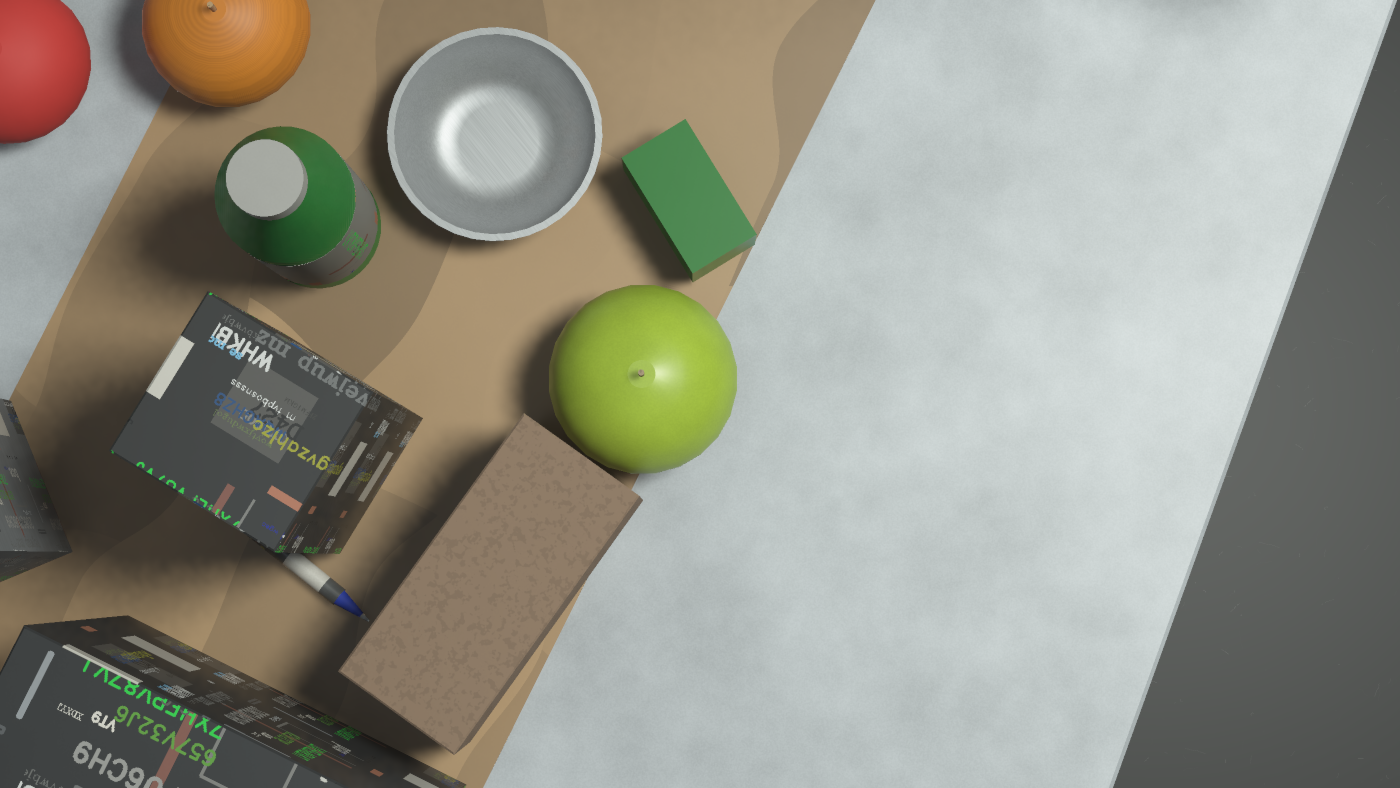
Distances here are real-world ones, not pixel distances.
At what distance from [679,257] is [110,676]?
1.082 feet

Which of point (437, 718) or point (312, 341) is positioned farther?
point (312, 341)

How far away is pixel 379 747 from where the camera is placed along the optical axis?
1.26 m

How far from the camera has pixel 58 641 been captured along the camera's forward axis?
1092 mm

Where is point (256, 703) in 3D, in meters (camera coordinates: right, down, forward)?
(-0.181, 0.127, 1.202)

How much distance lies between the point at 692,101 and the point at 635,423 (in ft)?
0.54

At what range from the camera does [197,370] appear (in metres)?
1.09

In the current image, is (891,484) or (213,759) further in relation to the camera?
(891,484)

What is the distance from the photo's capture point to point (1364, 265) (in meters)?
2.03

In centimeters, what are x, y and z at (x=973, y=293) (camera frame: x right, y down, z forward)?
(12.1, -4.4, 130.0)

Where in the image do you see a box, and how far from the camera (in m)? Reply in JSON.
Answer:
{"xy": [265, 432], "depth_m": 1.092}

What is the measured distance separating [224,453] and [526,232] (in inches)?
8.83

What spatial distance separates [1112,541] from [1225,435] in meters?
0.07

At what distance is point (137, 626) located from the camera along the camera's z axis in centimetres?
126.5

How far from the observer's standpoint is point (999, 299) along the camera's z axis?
4.264ft

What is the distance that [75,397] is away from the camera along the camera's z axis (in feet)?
4.25

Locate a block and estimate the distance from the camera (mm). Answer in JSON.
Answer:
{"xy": [689, 200], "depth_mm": 1260}

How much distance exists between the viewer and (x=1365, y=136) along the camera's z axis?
2.04 meters

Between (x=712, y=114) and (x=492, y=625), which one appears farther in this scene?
(x=712, y=114)
